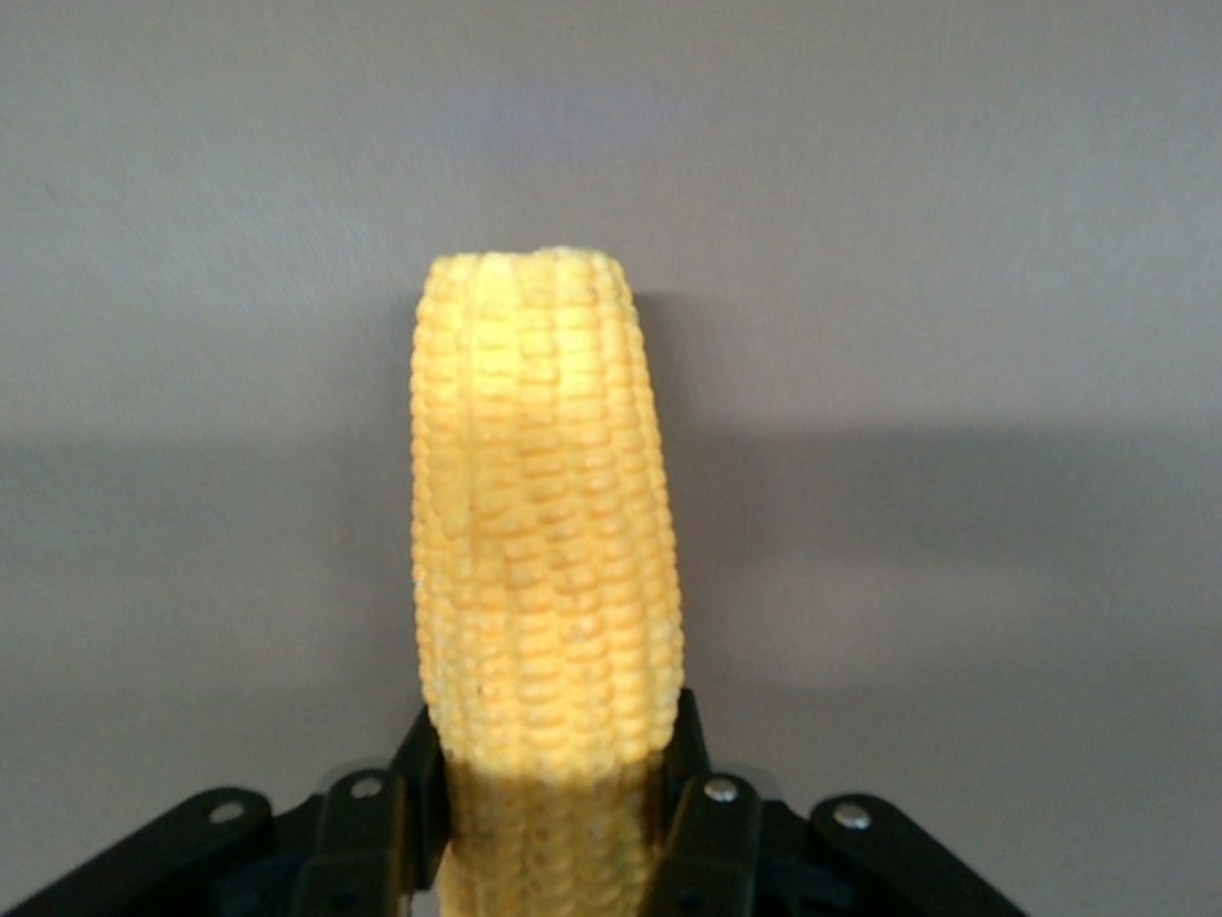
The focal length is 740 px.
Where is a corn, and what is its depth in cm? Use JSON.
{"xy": [548, 639], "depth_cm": 11.8}
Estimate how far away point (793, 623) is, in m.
0.17
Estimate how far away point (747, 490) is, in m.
0.17
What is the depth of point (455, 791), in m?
0.12
